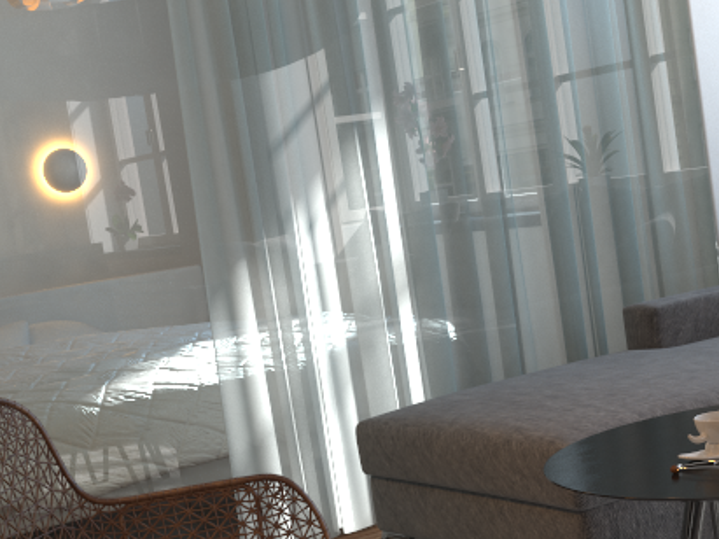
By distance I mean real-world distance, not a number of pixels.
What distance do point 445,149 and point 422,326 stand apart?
52cm

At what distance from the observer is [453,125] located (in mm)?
4554

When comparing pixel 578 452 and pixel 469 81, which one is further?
pixel 469 81

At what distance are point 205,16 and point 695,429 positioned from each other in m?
1.91

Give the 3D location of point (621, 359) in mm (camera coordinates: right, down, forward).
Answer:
(731, 250, 4259)

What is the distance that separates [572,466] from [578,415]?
79cm

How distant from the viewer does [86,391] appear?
3.99m

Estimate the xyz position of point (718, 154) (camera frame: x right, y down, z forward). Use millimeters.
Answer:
(1186, -380, 5064)

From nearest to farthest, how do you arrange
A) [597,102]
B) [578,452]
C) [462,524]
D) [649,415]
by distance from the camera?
[578,452], [649,415], [462,524], [597,102]

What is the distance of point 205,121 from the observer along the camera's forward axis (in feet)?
13.7

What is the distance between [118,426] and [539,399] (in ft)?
3.58

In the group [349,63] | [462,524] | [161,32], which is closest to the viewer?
[462,524]

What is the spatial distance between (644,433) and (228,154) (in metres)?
1.66

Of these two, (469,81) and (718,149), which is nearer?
(469,81)

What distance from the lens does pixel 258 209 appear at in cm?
424

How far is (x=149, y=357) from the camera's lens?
160 inches

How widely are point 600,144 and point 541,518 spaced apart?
1697 mm

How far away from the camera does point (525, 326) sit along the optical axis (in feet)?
15.3

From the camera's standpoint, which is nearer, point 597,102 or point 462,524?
point 462,524

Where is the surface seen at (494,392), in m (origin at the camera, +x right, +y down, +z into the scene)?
(0.35, 0.32, 4.03)

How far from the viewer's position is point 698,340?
14.8 feet

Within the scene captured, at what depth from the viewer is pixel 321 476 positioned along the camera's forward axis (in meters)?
4.31

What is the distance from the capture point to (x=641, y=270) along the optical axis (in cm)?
489
